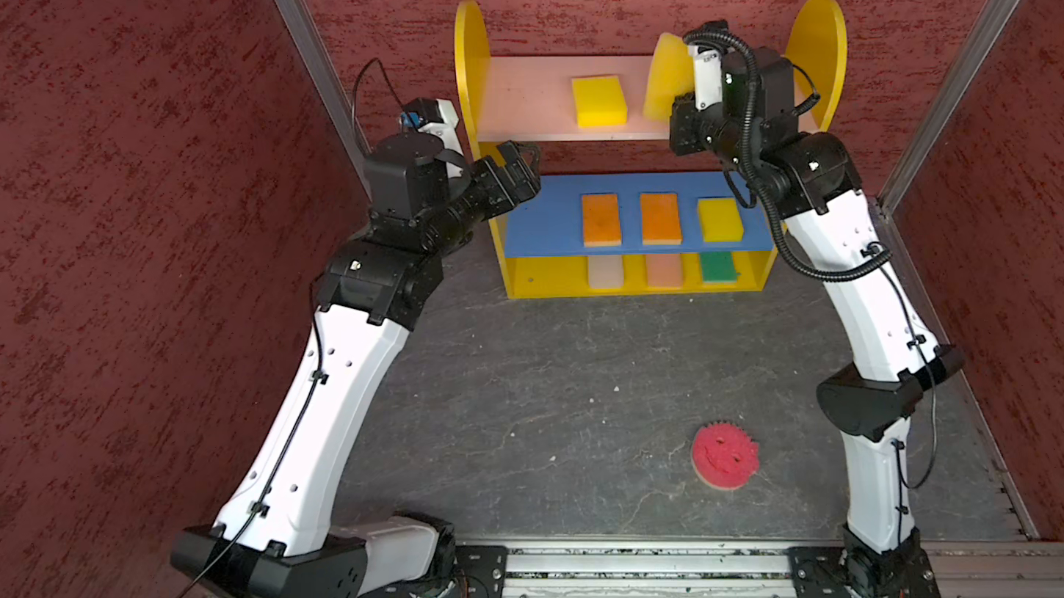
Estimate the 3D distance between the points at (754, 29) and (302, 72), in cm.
82.8
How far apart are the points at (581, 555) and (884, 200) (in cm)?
101.4
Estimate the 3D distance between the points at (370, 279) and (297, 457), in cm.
14.2
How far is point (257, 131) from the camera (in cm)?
84.0
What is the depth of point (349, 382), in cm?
41.8
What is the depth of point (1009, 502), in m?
0.84
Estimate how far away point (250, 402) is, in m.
0.82
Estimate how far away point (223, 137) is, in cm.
76.7
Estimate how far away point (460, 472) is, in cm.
84.4
